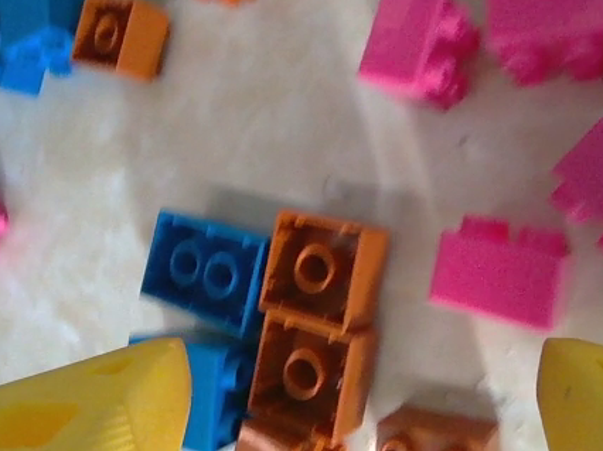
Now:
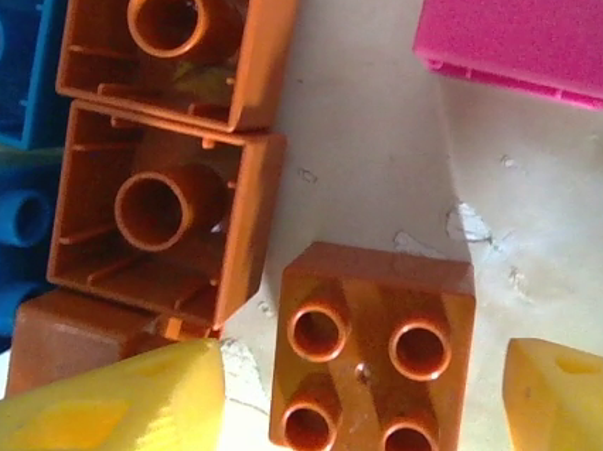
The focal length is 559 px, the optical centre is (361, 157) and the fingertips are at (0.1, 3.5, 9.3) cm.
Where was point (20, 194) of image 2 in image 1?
[238, 361]
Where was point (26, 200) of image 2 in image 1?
[240, 364]
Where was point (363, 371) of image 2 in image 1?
out of view
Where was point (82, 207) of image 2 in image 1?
[267, 370]
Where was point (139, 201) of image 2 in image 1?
[295, 369]
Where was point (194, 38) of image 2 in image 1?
[327, 280]
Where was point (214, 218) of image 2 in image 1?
[334, 381]
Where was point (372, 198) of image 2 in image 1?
[431, 370]
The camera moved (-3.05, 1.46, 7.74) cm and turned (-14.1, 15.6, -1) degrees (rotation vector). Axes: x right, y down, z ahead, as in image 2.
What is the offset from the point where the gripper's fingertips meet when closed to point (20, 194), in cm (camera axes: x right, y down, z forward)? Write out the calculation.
Match in image 1: (238, 361)
Lens distortion: small
With the camera's turn undone = (238, 361) rotated by (14.1, -15.6, 1) degrees = (74, 224)
Shift in x = 74 - 20 = 54 px
Pixels from centre = 74 - 361 = -287 px
Depth = (focal length · move right - pixels from centre · move ahead) / shift = (559 · (-3.05) - (-287) · 7.74) / 54 = (-1704.95 - (-2221.38)) / 54 = 516.43 / 54 = 9.6 cm
Right of the camera = (x - centre x) · depth / focal length = (20 - 361) · 9.6 / 559 = -5.9 cm
Down from the camera = (y - centre y) · depth / focal length = (194 - 157) · 9.6 / 559 = 0.6 cm
From the fingertips = (right, down, depth) - fingertips = (-5.9, 0.6, 9.6) - (0.1, 3.5, 9.3) = (-6.0, -2.9, 0.3) cm
Would closing now pinch that exact spot? no
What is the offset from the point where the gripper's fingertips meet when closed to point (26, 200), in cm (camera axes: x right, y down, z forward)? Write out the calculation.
Match in image 1: (240, 364)
Lens distortion: small
With the camera's turn undone = (240, 364) rotated by (14.1, -15.6, 1) degrees = (76, 226)
Shift in x = 76 - 26 = 50 px
Pixels from centre = 76 - 361 = -285 px
Depth = (focal length · move right - pixels from centre · move ahead) / shift = (559 · (-3.05) - (-285) · 7.74) / 50 = (-1704.95 - (-2205.9)) / 50 = 500.95 / 50 = 10.0 cm
Right of the camera = (x - centre x) · depth / focal length = (26 - 361) · 10.0 / 559 = -6.0 cm
Down from the camera = (y - centre y) · depth / focal length = (200 - 157) · 10.0 / 559 = 0.8 cm
From the fingertips = (right, down, depth) - fingertips = (-6.0, 0.8, 10.0) - (0.1, 3.5, 9.3) = (-6.1, -2.7, 0.7) cm
Would closing now pinch that exact spot? no
